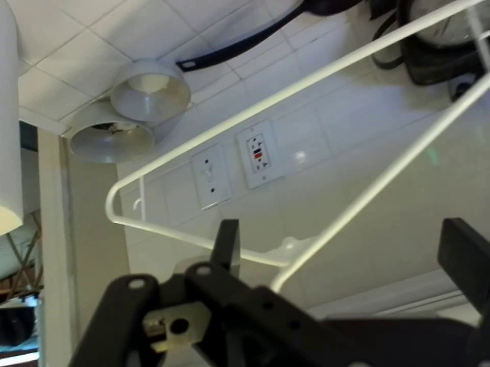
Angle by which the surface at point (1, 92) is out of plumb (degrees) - 0 degrees
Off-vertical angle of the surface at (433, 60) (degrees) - 5 degrees
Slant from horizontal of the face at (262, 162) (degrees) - 90 degrees
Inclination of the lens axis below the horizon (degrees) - 21 degrees
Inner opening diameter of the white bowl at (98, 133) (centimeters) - 13.5 cm
